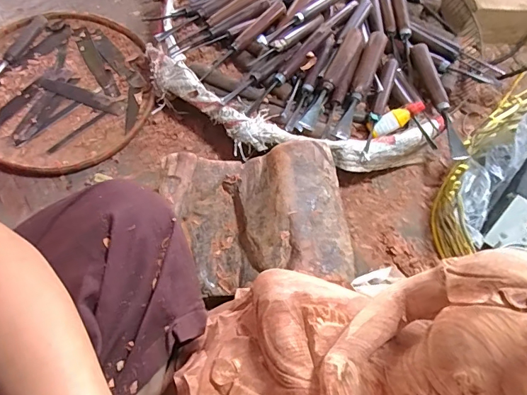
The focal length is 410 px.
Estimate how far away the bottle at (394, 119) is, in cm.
54.1
